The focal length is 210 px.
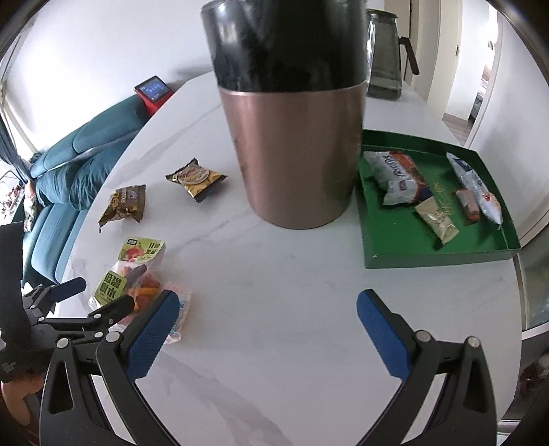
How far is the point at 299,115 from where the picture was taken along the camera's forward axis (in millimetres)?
133

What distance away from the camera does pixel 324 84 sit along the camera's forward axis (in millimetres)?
112

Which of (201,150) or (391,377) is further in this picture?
(201,150)

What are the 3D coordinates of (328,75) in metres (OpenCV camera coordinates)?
(0.039, -0.100, 0.106)

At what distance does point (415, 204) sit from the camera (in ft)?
0.792

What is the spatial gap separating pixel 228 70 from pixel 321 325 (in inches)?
9.36

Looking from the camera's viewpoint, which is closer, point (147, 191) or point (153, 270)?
point (153, 270)

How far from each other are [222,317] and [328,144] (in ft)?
0.649

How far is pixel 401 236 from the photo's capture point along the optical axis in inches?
8.83

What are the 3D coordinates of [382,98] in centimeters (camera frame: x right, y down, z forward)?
(29.1, -33.6, 40.4)

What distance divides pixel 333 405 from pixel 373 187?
27.4cm

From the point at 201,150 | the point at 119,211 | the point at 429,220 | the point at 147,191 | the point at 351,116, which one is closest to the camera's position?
the point at 351,116

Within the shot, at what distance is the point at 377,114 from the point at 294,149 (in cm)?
35.6

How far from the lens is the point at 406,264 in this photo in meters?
0.200

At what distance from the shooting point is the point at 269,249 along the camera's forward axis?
245 millimetres

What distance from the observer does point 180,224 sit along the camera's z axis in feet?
0.925

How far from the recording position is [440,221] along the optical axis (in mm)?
201

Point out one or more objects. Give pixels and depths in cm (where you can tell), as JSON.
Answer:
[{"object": "glass jug", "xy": [384, 55]}, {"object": "green tray", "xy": [394, 240], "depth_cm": 22.4}]
